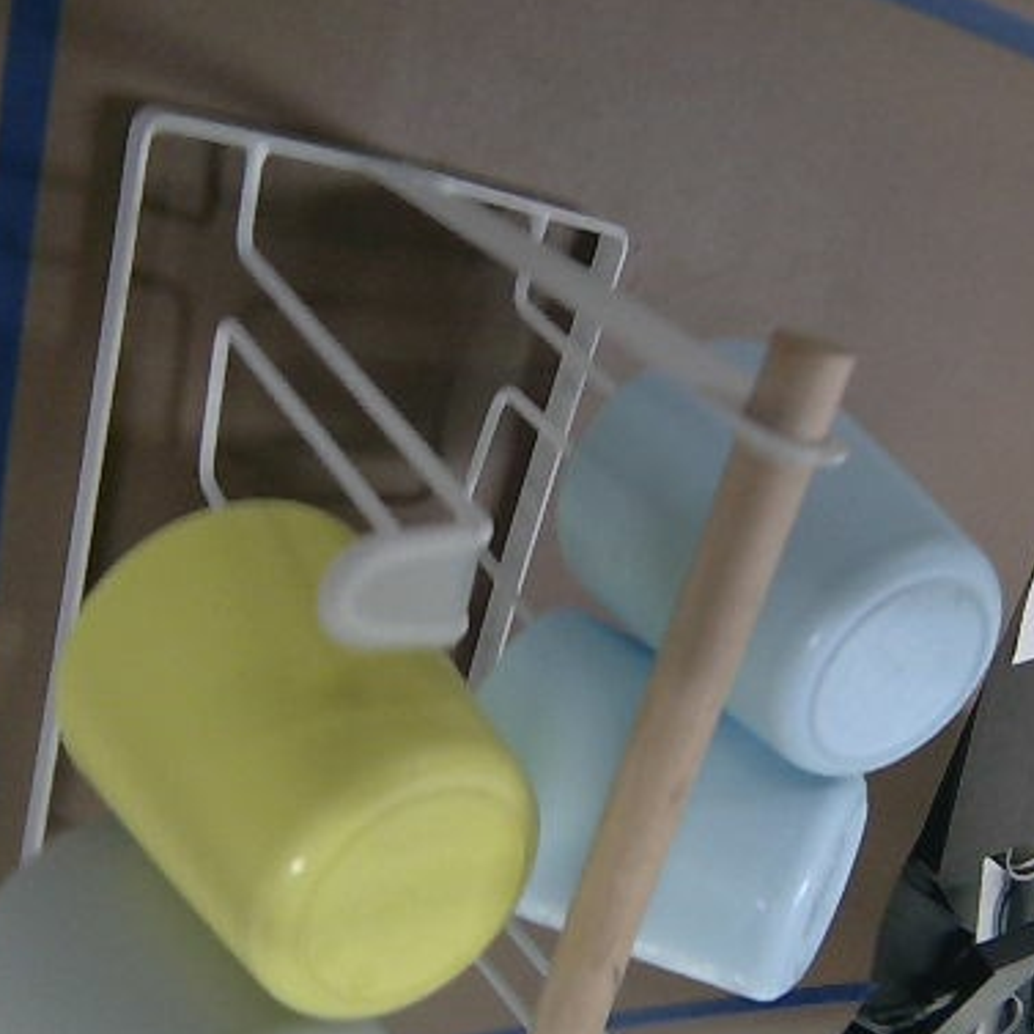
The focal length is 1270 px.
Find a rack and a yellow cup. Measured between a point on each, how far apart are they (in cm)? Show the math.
Rack: pixel (401, 588), depth: about 19.0 cm
Yellow cup: pixel (322, 794), depth: about 20.4 cm
Difference in the image plane: about 3.7 cm
Depth difference = 20.4 - 19.0 = 1.4 cm
Distance = sqrt(difference in the image plane^2 + depth difference^2) = sqrt(3.7^2 + 1.4^2) = 4.0 cm
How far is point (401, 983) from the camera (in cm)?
22.5
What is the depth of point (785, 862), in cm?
26.6
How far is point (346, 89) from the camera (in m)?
0.311
